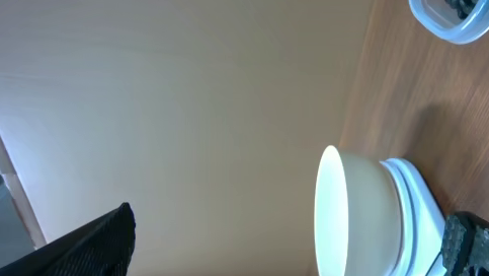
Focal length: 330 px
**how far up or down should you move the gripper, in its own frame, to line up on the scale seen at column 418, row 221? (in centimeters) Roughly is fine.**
Down: 17 cm

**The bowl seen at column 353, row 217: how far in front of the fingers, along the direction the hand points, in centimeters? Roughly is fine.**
Around 16 cm

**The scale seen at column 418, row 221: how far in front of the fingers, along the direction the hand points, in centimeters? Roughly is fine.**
Around 18 cm

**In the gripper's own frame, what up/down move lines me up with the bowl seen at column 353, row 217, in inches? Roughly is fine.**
Down: 6 in

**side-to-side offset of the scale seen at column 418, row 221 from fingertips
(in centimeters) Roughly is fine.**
Right: 12 cm

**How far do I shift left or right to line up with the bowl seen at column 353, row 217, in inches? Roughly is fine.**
Right: 2 in

